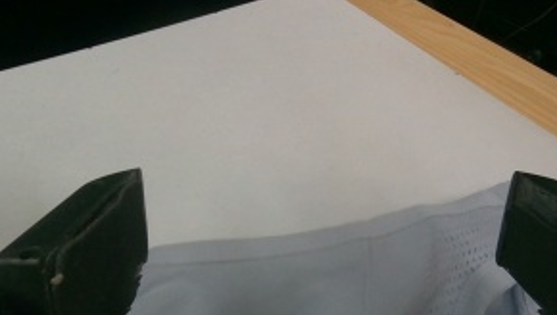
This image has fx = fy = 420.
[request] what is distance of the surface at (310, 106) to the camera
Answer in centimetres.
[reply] The surface at (310, 106) sits about 31.6 centimetres away.
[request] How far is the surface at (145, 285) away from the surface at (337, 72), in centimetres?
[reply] About 23.5 centimetres apart.
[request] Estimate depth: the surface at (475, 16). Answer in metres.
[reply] The depth is 1.360 metres.
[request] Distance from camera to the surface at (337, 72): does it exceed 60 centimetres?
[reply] No.
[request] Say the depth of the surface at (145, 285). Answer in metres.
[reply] Its depth is about 0.178 metres.
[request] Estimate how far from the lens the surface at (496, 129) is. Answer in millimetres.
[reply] I'd say 295 millimetres.
